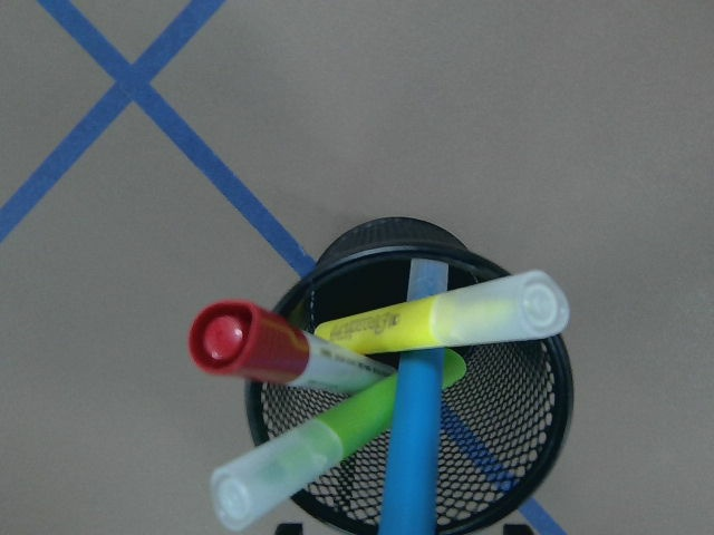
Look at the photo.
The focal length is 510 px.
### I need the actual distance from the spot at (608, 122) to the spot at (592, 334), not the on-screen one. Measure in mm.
94mm

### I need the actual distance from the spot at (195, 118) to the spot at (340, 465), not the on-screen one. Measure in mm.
154mm

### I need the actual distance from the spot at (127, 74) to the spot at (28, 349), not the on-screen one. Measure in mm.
139mm

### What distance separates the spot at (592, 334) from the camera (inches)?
9.2in

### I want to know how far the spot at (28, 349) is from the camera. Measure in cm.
24.8cm

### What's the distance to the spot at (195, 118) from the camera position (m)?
0.223m

